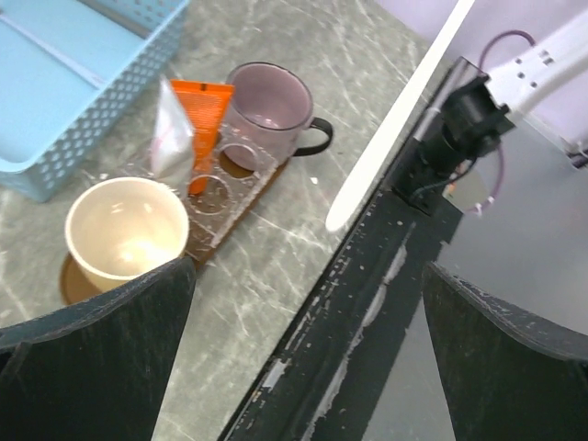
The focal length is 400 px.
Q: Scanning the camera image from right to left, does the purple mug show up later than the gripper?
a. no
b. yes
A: b.
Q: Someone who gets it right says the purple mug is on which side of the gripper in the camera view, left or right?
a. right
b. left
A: b.
